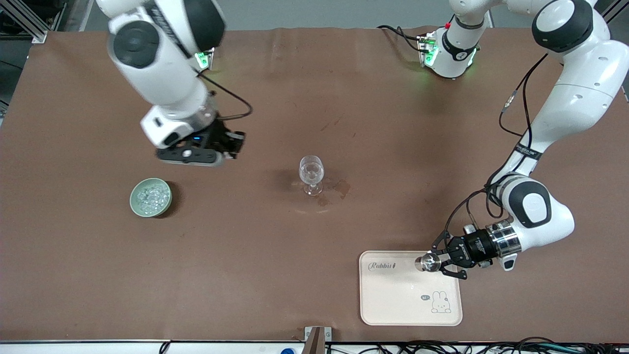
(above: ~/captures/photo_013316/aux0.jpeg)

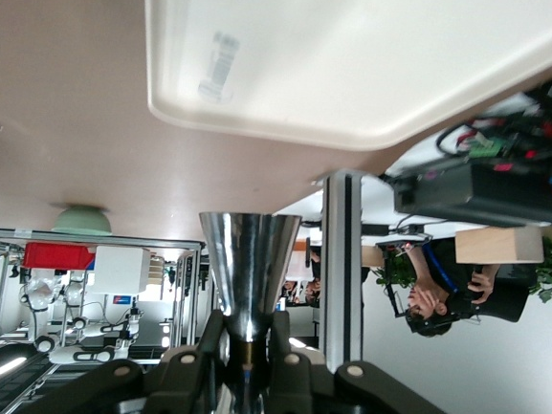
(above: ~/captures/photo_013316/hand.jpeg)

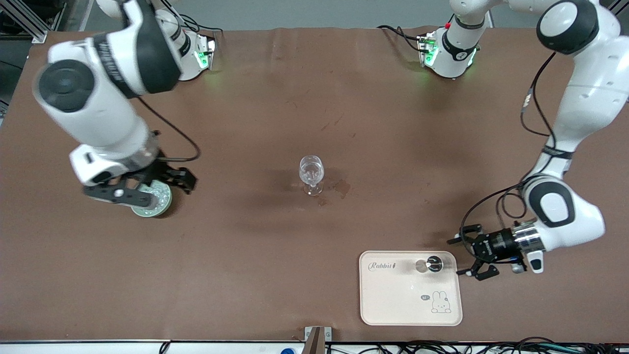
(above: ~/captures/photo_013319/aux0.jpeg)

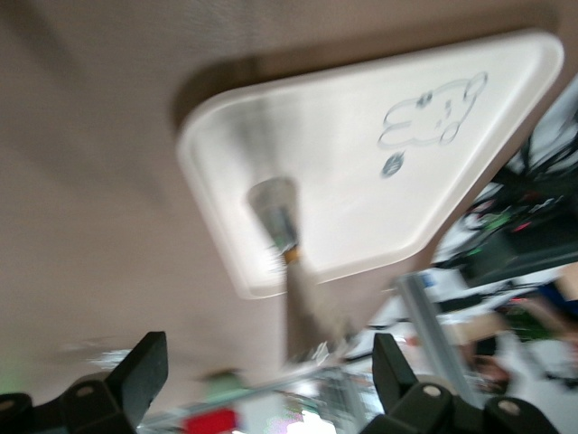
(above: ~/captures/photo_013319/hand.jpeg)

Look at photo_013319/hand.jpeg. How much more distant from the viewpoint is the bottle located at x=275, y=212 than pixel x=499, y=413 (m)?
approx. 0.144 m
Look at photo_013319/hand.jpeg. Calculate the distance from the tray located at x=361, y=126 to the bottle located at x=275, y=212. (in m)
approx. 0.079 m
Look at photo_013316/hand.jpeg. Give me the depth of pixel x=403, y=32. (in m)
approx. 0.210 m
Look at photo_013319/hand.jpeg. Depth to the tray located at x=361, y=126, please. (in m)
approx. 0.211 m
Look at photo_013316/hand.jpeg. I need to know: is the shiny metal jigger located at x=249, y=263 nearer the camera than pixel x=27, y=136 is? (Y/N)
Y
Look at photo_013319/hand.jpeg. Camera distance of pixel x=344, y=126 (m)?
approx. 0.207 m
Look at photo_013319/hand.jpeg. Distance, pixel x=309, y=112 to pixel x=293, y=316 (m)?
approx. 0.114 m
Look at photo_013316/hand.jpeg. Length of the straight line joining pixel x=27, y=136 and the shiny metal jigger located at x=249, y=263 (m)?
approx. 0.393 m
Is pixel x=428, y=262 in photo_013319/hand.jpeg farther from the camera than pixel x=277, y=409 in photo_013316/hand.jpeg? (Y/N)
Y
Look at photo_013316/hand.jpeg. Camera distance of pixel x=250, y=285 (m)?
approx. 0.133 m
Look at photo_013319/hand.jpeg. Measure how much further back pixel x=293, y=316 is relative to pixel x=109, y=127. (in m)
approx. 0.032 m
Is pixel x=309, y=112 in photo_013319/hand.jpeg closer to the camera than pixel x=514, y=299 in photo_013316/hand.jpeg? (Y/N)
Y
